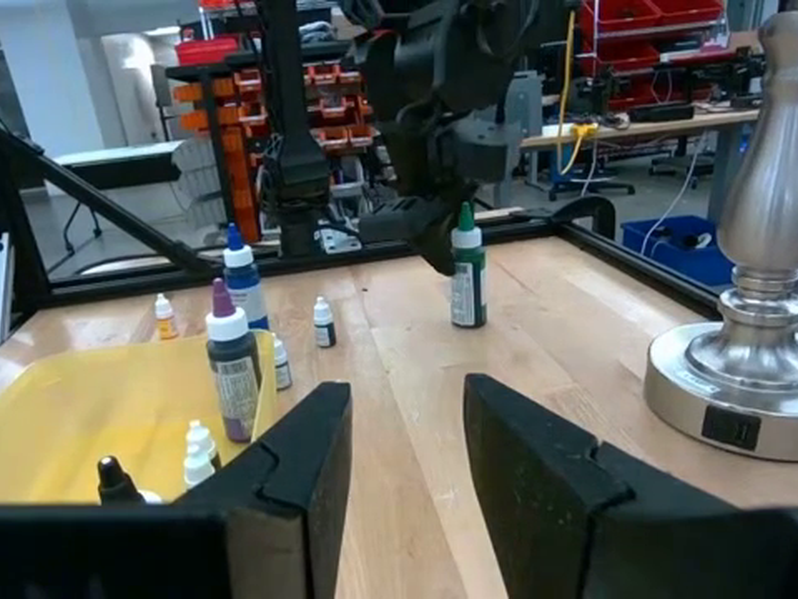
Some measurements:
Q: A curtain is lowered over the photo from its top edge. Which of the purple-capped bottle at pixel 230,346 or the small bottle at pixel 466,235 gets covered first?
A: the small bottle
Q: If the wrist camera were remounted upside down, on which side of the gripper would the small bottle at pixel 466,235 show up in its photos, right or left?
A: left
Q: For someone behind the camera facing the same way, is the purple-capped bottle at pixel 230,346 on their right-hand side?
A: no
Q: Sweeping a sheet leftward across the whole view, which ends up covered last: the small bottle at pixel 466,235 or the purple-capped bottle at pixel 230,346?
A: the purple-capped bottle
Q: Rotate this image 180 degrees: would the small bottle at pixel 466,235 then appear lower than the purple-capped bottle at pixel 230,346?
A: yes
